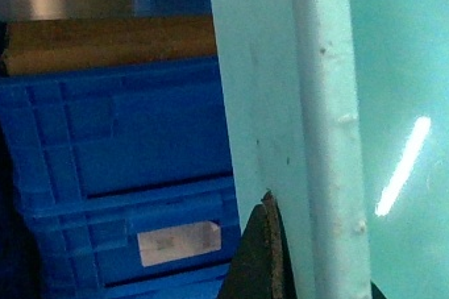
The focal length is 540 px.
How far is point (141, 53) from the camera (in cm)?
49.8
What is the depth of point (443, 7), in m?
0.170
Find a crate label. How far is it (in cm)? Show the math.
Position in the image: (178, 243)
Edges: (140, 250), (220, 234)
Span in pixels = √((220 − 140)² + (250 − 234)²) = 82 px
Physical span ≈ 9.2 cm
Depth = focal length × physical span / span in pixels = 540 × 9.2 / 82 = 60.6 cm
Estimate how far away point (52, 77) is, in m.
0.455
